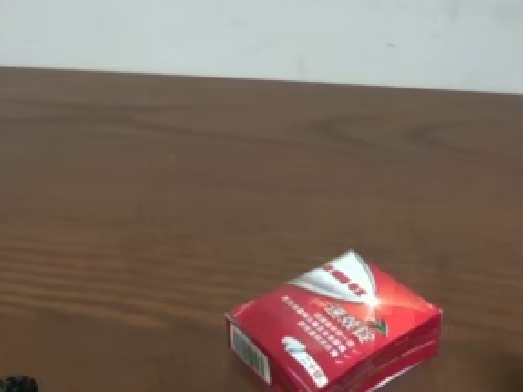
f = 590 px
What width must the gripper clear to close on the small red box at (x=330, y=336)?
8.6 centimeters

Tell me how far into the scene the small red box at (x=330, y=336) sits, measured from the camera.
27.8 centimeters

